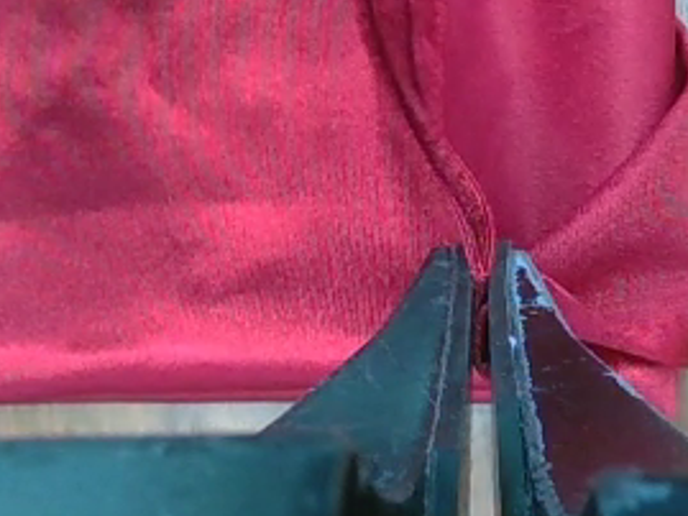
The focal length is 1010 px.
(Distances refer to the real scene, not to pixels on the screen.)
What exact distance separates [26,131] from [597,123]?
11.3 cm

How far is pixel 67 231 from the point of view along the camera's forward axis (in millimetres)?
209

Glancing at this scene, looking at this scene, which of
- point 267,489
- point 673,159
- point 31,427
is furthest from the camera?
point 31,427

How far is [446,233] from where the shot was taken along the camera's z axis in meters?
0.188

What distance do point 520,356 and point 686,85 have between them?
92 mm

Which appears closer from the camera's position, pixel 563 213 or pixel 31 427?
pixel 563 213

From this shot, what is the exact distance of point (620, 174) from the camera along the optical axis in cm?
17.1

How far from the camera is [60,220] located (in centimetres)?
20.9

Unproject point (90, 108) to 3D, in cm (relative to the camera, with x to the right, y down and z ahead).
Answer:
(-4.9, -3.0, 20.6)

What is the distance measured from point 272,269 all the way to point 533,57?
0.064m

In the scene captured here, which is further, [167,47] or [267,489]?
[167,47]

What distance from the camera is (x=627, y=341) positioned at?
176mm

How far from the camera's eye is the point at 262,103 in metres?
0.196

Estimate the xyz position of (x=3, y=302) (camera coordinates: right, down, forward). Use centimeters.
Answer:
(-6.6, 0.8, 21.1)

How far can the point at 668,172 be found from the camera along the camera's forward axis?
171mm

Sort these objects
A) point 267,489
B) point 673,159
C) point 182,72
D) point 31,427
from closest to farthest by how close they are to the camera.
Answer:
1. point 267,489
2. point 673,159
3. point 182,72
4. point 31,427

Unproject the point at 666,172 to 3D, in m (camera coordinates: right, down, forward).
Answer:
(0.056, -0.015, 0.171)

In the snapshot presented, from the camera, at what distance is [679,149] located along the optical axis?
0.171m

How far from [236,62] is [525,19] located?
0.057 m

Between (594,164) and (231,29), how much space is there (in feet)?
0.247

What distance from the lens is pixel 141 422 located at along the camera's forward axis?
0.216 m

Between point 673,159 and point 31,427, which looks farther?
point 31,427
